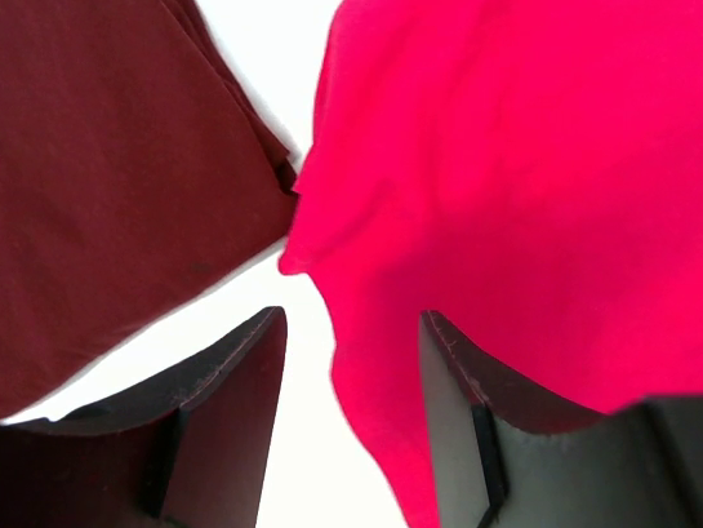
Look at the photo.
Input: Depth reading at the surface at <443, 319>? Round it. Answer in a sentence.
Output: Relative to the camera, the surface at <443, 319> sits at a depth of 13 centimetres.
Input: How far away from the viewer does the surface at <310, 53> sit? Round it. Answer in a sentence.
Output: The z-distance from the camera to the surface at <310, 53> is 23 centimetres.
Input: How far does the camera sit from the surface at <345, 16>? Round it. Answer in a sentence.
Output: From the look of it, the surface at <345, 16> is 21 centimetres from the camera.
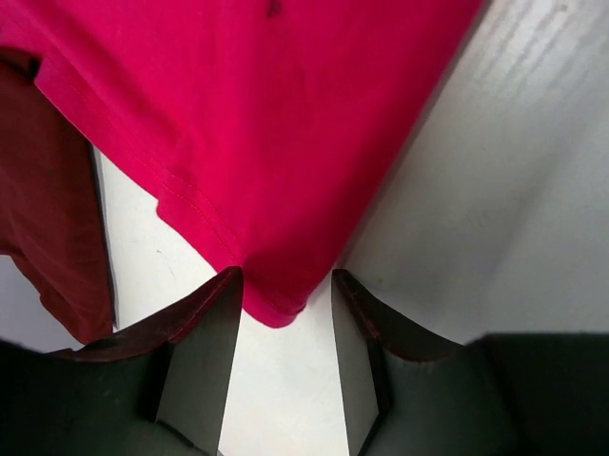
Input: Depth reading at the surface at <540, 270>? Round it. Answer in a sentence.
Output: Relative to the camera, the surface at <540, 270> sits at a depth of 10 centimetres.
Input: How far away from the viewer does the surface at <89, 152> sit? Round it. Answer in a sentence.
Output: The z-distance from the camera to the surface at <89, 152> is 23 centimetres.
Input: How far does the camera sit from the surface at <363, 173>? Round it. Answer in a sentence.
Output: From the look of it, the surface at <363, 173> is 12 centimetres from the camera.
